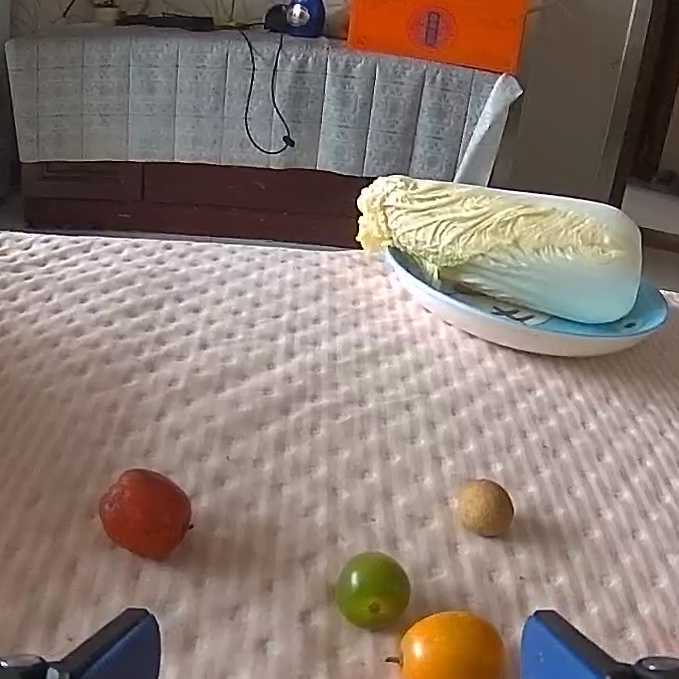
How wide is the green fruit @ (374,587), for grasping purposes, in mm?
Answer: 26 mm.
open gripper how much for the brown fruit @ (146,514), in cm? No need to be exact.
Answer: 3 cm.
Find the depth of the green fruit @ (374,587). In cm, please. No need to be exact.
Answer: 25 cm.
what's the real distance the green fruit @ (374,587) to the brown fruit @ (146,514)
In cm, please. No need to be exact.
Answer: 9 cm.
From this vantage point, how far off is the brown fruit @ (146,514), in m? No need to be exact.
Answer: 0.27 m.
